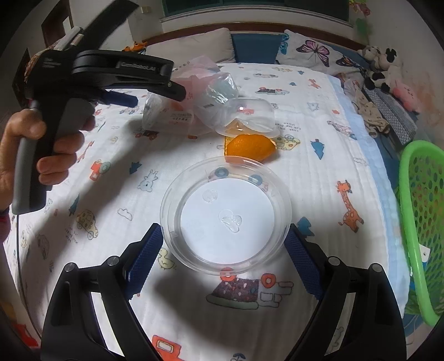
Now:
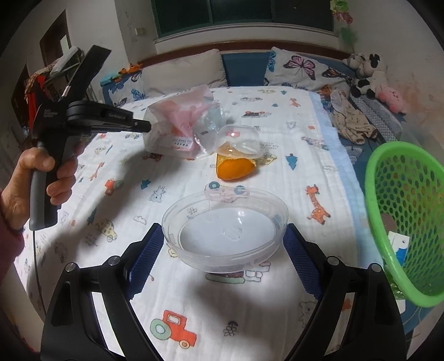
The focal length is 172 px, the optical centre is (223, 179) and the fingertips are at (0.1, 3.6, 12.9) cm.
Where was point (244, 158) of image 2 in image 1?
[261, 135]
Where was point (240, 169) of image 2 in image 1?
[256, 150]
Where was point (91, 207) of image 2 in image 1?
[74, 194]
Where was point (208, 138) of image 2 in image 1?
[214, 113]
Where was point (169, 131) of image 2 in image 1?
[169, 106]
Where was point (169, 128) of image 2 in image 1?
[169, 103]
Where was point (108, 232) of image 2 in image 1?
[89, 226]
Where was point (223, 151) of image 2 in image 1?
[231, 131]
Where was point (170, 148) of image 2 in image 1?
[168, 123]
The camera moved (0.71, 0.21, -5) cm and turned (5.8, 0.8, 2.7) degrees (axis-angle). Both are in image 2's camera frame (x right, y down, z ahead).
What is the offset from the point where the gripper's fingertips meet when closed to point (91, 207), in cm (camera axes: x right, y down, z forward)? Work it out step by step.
Match in image 1: (74, 194)
Lens distortion: too large to triangulate
Estimated depth ≈ 21.0 cm
Right of the camera ≈ -20.9 cm
Down from the camera ≈ 4.4 cm
From the fingertips = (right, down, depth) - fingertips = (-20.9, 4.4, 21.0) - (0.1, 3.6, 12.9) = (-21.0, 0.8, 8.1) cm
Between the fingers? no
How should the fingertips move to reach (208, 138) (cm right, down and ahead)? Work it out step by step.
Match in image 1: (214, 113)
Lens distortion: small
Corrected for the turn = (214, 113) rotated by (-5.8, -0.8, -2.7) degrees = (209, 133)
Parallax in y = 133 - 138 = -5 px, too small to triangulate
Estimated depth ≈ 25.7 cm
Right of the camera = (x - centre x) * depth / focal length = (208 - 223) * 25.7 / 172 = -2.2 cm
Down from the camera = (y - centre y) * depth / focal length = (138 - 179) * 25.7 / 172 = -6.1 cm
From the fingertips = (right, down, depth) - fingertips = (-2.2, -6.1, 25.7) - (0.1, 3.6, 12.9) = (-2.3, -9.7, 12.8) cm
Between the fingers? no
